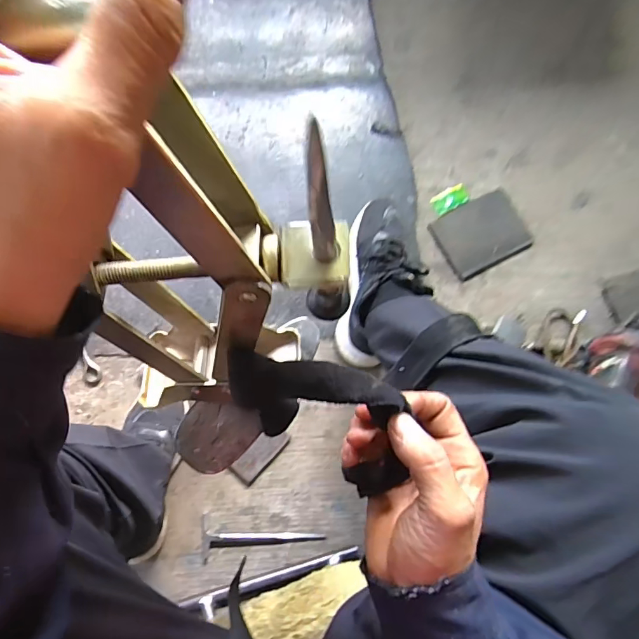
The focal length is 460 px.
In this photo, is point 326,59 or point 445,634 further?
point 326,59

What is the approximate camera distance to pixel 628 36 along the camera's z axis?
3.070 feet

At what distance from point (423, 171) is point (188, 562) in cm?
73.4

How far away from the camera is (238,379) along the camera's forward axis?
277 millimetres

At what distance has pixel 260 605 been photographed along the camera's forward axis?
432mm

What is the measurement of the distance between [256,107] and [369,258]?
0.321 m

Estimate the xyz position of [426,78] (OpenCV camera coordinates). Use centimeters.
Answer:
(15.9, -38.8, 88.1)

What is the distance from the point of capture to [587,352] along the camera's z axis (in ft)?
2.737

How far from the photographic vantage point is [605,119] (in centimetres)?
91.5

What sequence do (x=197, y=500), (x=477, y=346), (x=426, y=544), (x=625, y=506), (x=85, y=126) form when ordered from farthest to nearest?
1. (x=197, y=500)
2. (x=477, y=346)
3. (x=625, y=506)
4. (x=426, y=544)
5. (x=85, y=126)

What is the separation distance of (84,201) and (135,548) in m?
0.526

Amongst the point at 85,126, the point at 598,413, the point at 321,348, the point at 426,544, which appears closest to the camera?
the point at 85,126

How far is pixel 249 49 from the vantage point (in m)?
0.817

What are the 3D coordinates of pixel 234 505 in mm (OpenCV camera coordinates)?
(-134, 290, 665)

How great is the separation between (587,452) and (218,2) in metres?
0.835

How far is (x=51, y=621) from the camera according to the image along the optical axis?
7.88 inches

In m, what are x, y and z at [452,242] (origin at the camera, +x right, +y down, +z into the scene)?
(0.205, -0.115, 0.849)

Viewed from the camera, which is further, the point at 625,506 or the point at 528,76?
the point at 528,76

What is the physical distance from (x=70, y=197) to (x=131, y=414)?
0.567 m

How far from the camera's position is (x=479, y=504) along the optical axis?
28.6cm

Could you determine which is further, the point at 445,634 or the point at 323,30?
the point at 323,30

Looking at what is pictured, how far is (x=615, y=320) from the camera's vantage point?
0.860 metres

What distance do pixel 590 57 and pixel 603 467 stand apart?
816 mm
